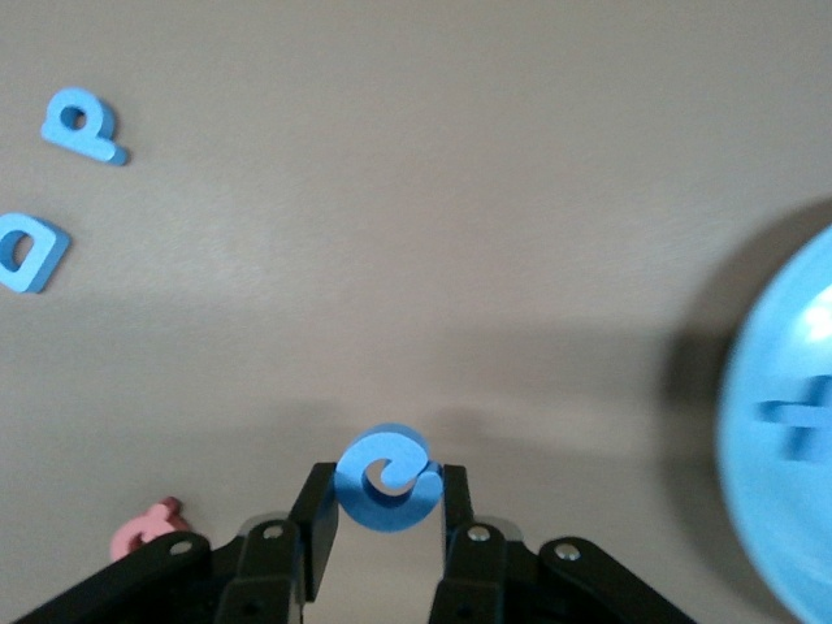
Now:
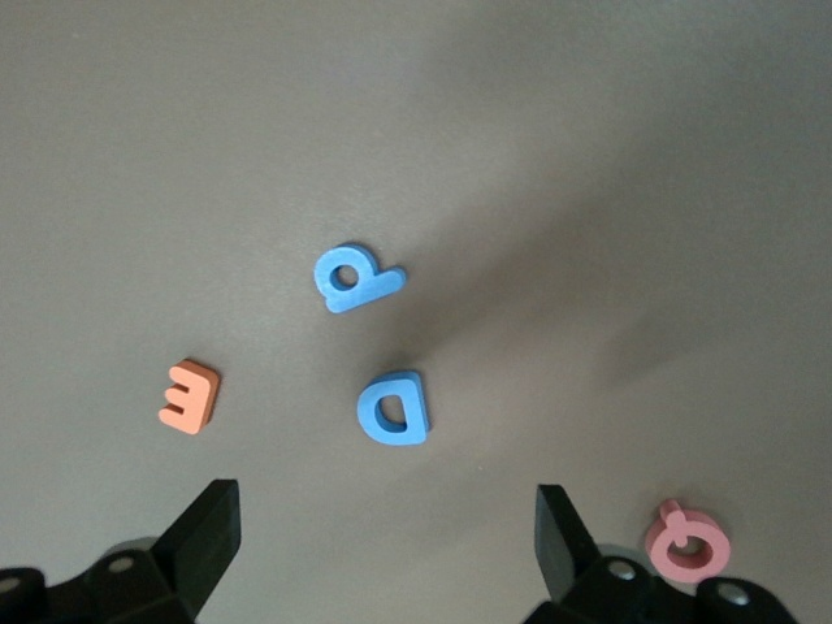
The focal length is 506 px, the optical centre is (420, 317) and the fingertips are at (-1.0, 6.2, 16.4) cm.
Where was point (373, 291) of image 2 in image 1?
[85, 146]
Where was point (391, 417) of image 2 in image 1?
[17, 256]
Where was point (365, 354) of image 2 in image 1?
[37, 189]
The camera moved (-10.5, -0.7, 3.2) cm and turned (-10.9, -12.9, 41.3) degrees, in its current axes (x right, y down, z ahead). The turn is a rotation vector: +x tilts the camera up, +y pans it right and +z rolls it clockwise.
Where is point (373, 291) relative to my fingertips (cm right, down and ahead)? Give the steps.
Same point in image 1: (85, 146)
Lens distortion: small
Without the rotation = (85, 146) rotated by (10.9, 12.9, -41.3) degrees = (158, 280)
Shift in x = 158 - 373 = -215 px
Pixels from centre = 158 - 420 = -262 px
Depth = (focal length * move right - pixels from centre * move ahead) / shift = (506 * (-10.5) - (-262) * 3.2) / (-215) = (-5313 - (-838.4)) / (-215) = -4474.6 / (-215) = 20.8 cm
Right of the camera = (x - centre x) * depth / focal length = (373 - 420) * 20.8 / 506 = -1.9 cm
Down from the camera = (y - centre y) * depth / focal length = (291 - 317) * 20.8 / 506 = -1.1 cm
Offset = (right, down, depth) - fingertips = (-1.9, -1.1, 20.8) - (-1.0, 6.2, 16.4) = (-0.9, -7.3, 4.4) cm
Between the fingers? no
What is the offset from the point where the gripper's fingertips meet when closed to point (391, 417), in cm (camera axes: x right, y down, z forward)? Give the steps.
Same point in image 1: (17, 256)
Lens distortion: small
Without the rotation = (17, 256) rotated by (10.9, 12.9, -41.3) degrees = (192, 389)
Shift in x = 192 - 391 = -199 px
Pixels from centre = 192 - 420 = -228 px
Depth = (focal length * move right - pixels from centre * move ahead) / shift = (506 * (-10.5) - (-228) * 3.2) / (-199) = (-5313 - (-729.6)) / (-199) = -4583.4 / (-199) = 23.0 cm
Right of the camera = (x - centre x) * depth / focal length = (391 - 420) * 23.0 / 506 = -1.3 cm
Down from the camera = (y - centre y) * depth / focal length = (417 - 317) * 23.0 / 506 = 4.5 cm
Offset = (right, down, depth) - fingertips = (-1.3, 4.5, 23.0) - (-1.0, 6.2, 16.4) = (-0.3, -1.7, 6.6) cm
Between the fingers? no
